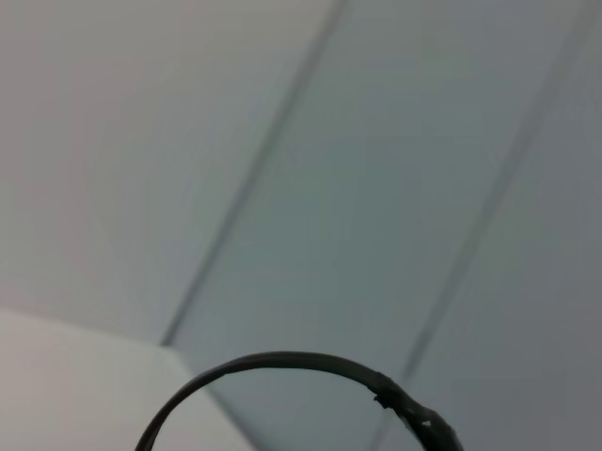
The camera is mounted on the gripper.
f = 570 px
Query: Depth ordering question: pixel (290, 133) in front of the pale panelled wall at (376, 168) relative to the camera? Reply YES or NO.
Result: NO
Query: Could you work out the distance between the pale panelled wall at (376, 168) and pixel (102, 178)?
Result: 343 mm
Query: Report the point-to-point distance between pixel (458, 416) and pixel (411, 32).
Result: 437 mm
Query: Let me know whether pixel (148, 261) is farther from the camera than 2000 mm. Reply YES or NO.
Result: NO
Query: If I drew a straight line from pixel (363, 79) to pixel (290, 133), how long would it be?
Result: 131 mm
